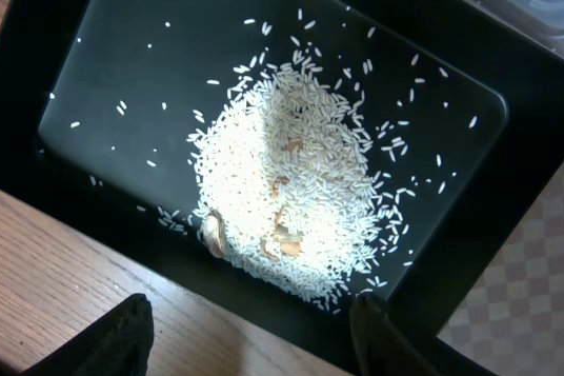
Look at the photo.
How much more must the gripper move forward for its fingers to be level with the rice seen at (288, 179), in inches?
5
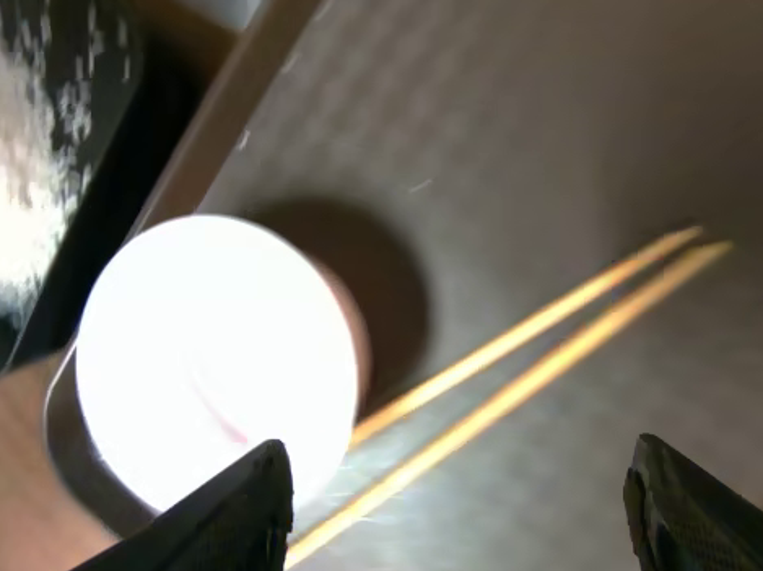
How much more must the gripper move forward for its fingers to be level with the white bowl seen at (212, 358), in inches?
6
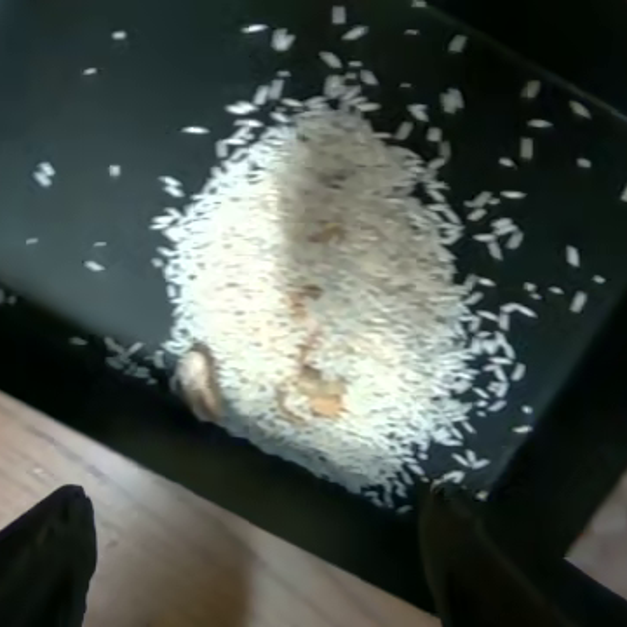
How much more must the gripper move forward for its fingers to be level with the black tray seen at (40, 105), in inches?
6
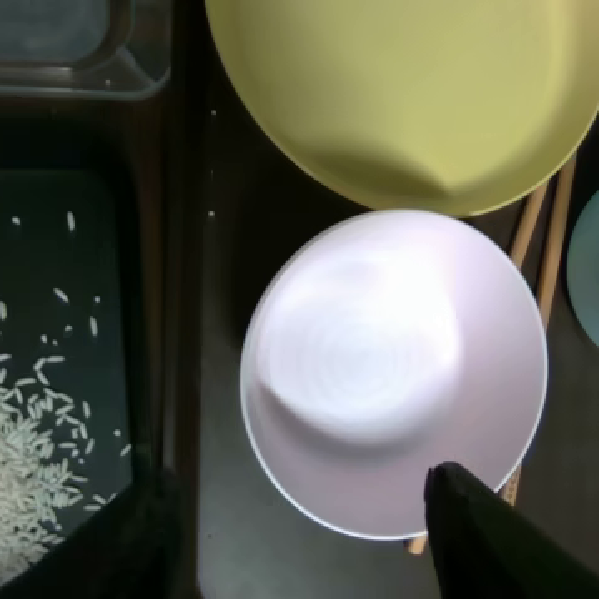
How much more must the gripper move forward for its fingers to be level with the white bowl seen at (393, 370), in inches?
5
